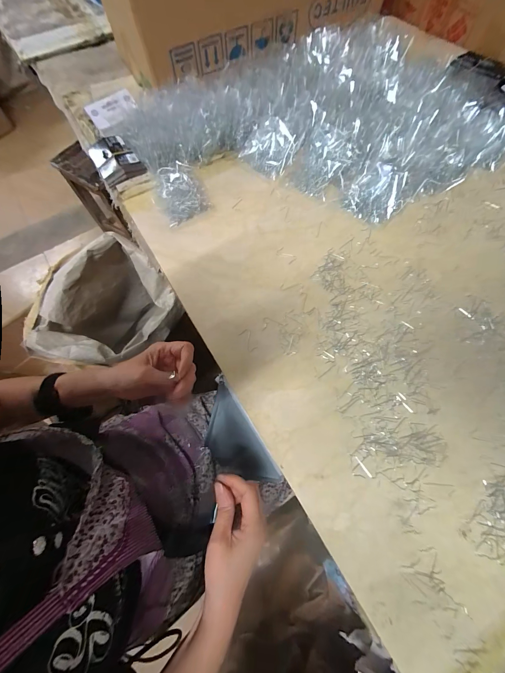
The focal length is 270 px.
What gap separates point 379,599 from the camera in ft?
0.942

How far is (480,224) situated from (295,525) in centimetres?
86.6

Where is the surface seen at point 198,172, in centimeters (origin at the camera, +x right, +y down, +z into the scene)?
(-10.3, -31.4, 51.6)

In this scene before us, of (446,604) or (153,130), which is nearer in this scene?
(446,604)

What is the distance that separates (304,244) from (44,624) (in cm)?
49.4

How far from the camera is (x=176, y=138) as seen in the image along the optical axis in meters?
0.494

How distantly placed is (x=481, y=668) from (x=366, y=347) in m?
0.335

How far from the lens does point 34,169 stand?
5.466 feet

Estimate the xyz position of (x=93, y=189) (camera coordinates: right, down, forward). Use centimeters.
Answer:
(-52.4, -48.6, 89.1)

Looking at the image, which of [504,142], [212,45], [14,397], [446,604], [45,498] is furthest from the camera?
[212,45]

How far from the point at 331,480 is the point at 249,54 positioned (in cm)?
78.5

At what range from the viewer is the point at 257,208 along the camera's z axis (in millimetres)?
482

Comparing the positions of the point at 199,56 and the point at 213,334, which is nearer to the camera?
the point at 213,334

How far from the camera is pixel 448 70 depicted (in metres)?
0.519

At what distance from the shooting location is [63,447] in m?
0.334

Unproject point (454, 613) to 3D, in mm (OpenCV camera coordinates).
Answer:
(209, 286, 279)

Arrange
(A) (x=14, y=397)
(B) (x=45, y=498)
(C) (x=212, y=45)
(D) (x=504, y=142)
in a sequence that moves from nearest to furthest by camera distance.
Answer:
1. (B) (x=45, y=498)
2. (A) (x=14, y=397)
3. (D) (x=504, y=142)
4. (C) (x=212, y=45)

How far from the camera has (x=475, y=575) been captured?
0.951 ft

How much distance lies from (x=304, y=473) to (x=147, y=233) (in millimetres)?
444

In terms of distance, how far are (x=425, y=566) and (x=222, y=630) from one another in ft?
0.740

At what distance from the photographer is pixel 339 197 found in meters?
0.477

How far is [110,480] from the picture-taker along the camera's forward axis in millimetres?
302

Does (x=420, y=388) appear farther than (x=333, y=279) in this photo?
No
